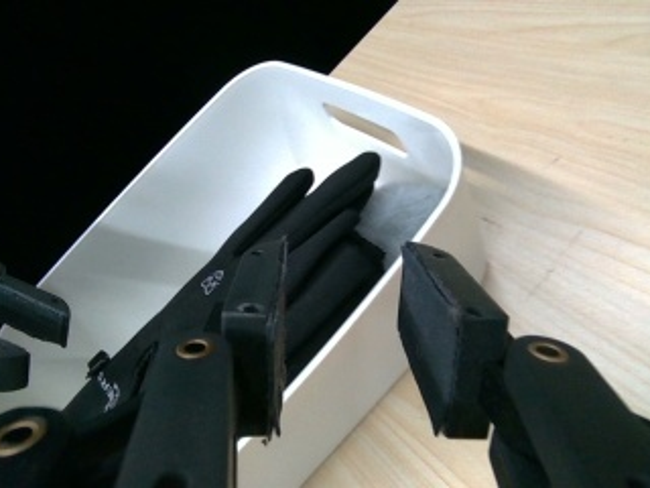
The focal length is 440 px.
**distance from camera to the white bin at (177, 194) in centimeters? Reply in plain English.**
Maybe 31.2 cm.

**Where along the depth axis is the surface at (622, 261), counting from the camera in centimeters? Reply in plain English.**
Estimated at 22.2 cm.

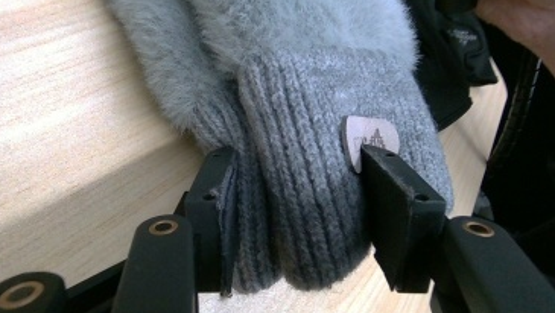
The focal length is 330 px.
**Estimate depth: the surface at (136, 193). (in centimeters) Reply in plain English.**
The depth is 10.7 cm.

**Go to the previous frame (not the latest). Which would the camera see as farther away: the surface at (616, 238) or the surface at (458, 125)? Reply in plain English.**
I'd go with the surface at (458, 125).

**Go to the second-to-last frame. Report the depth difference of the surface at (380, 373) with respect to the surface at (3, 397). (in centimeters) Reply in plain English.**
-5.3 cm.

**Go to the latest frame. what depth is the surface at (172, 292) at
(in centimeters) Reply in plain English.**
4.9 cm from the camera.

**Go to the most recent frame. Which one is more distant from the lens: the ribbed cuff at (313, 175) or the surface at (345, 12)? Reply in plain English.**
The surface at (345, 12).

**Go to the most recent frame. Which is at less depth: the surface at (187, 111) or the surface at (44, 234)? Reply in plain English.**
Should be the surface at (44, 234).

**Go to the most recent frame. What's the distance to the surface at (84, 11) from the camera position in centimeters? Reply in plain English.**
The surface at (84, 11) sits about 11.3 cm away.

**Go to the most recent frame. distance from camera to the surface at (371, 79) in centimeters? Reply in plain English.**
The surface at (371, 79) sits about 10.8 cm away.

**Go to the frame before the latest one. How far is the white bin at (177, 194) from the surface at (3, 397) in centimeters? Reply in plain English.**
Roughly 17.1 cm in a straight line.

